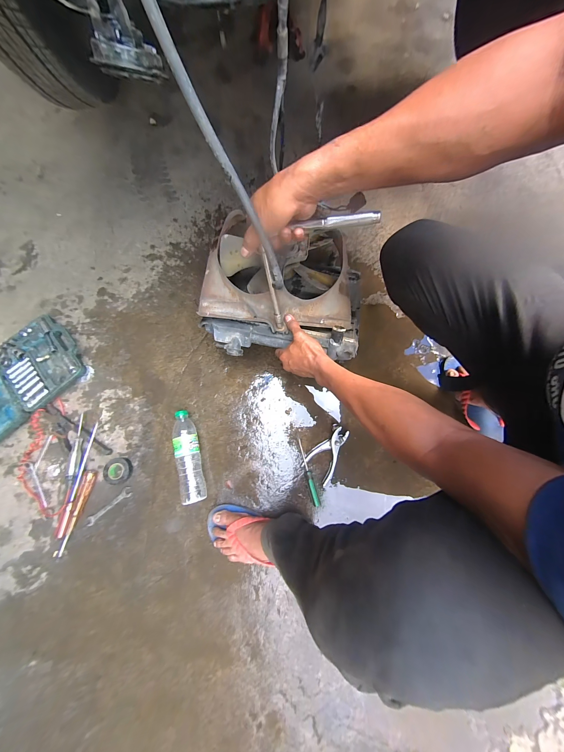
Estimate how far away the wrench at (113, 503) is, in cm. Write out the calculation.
Edges: (86, 524), (131, 489)
Actual size across the line of sight ≈ 14.3 cm
Size in pixels = √((131 − 86)² + (524 − 489)²) = 57 px
Focal length ≈ 250 px
Distance from the camera = focal length × actual size ÷ size in pixels = 250 × 14.3 ÷ 57 = 62.7 cm
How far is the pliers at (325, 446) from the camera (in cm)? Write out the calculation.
Edges: (346, 428), (322, 488)
Actual size across the line of sight ≈ 16.3 cm
Size in pixels = √((346 − 322)² + (488 − 428)²) = 65 px
Distance from the camera = focal length × actual size ÷ size in pixels = 250 × 16.3 ÷ 65 = 62.7 cm
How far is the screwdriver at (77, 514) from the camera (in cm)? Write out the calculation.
Edges: (92, 471), (58, 558)
Actual size across the line of sight ≈ 22.9 cm
Size in pixels = √((92 − 58)² + (558 − 471)²) = 93 px
Distance from the camera = focal length × actual size ÷ size in pixels = 250 × 22.9 ÷ 93 = 61.6 cm
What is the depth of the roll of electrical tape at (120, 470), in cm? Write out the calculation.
Edges: (103, 470), (133, 470)
Actual size across the line of sight ≈ 7.8 cm
Size in pixels = 133 − 103 = 30 px
Distance from the camera = focal length × actual size ÷ size in pixels = 250 × 7.8 ÷ 30 = 65.0 cm
